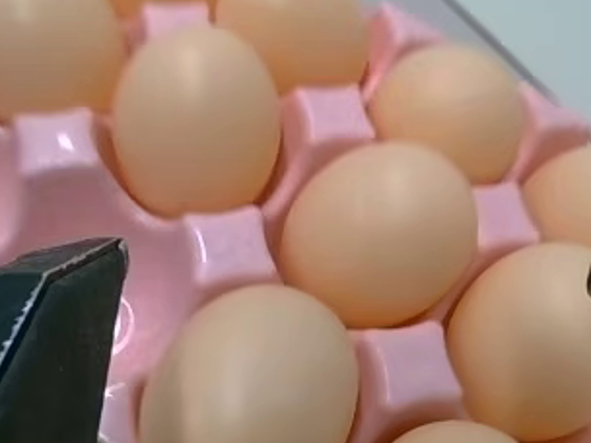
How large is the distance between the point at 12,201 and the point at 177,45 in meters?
0.049

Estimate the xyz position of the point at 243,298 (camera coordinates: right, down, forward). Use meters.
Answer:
(-0.010, 0.014, 0.145)

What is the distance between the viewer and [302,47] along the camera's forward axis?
0.612 ft

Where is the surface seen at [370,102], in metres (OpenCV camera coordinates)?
(0.019, -0.030, 0.193)

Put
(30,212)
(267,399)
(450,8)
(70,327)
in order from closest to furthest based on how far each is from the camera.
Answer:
(70,327)
(267,399)
(30,212)
(450,8)

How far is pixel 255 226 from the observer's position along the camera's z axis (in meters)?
0.163

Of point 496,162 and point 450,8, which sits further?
point 450,8

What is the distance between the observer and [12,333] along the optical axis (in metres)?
0.067

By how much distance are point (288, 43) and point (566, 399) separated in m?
0.101

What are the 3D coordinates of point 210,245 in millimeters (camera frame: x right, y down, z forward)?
(-17, 5, 158)

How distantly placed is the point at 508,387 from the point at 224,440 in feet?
0.195

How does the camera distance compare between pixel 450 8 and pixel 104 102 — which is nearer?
pixel 104 102

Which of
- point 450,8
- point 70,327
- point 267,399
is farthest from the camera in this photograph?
point 450,8

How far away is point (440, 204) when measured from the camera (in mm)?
158

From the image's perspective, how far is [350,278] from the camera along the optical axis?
0.155 m

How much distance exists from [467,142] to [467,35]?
0.334ft

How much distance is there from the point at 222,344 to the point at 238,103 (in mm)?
55

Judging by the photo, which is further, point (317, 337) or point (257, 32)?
point (257, 32)

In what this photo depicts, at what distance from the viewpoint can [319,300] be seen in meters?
0.159

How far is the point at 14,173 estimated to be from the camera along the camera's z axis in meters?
0.166

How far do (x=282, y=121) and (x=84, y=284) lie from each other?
11.0cm

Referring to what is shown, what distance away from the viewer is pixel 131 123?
0.538 ft

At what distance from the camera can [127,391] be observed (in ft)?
0.474
